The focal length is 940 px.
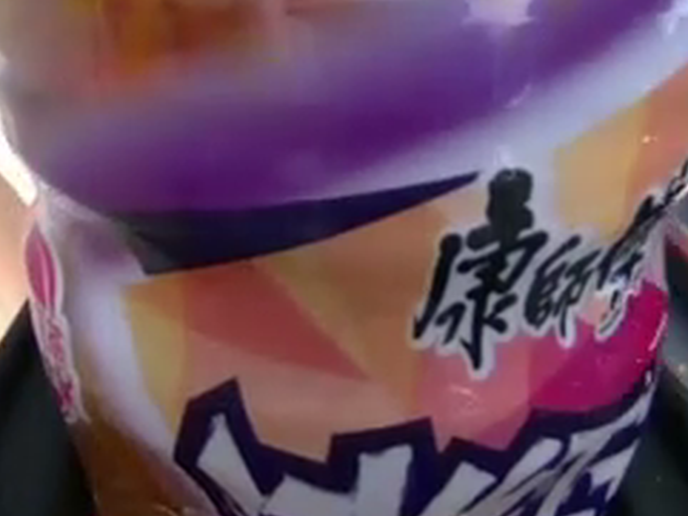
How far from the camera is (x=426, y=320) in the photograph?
68mm

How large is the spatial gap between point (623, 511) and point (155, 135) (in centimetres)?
5.5

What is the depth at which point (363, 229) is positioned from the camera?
0.209 feet

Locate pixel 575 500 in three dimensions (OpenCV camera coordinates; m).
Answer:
(0.020, 0.021, 0.083)

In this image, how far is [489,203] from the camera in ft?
0.211

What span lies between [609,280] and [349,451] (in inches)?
0.92

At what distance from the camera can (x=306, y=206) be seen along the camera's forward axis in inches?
2.48

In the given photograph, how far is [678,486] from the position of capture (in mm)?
89

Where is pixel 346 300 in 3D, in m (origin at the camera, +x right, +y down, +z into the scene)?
(0.000, 0.003, 0.066)

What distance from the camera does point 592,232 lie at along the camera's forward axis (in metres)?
0.069

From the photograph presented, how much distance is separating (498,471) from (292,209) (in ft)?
0.095

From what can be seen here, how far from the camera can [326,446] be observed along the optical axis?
72 mm

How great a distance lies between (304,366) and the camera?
6.9 centimetres

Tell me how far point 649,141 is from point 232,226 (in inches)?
1.16

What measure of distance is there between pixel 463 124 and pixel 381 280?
1.2cm

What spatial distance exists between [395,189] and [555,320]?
18mm

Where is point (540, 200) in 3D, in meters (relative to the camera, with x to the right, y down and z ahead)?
(0.013, -0.004, 0.066)

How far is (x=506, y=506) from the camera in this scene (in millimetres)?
79
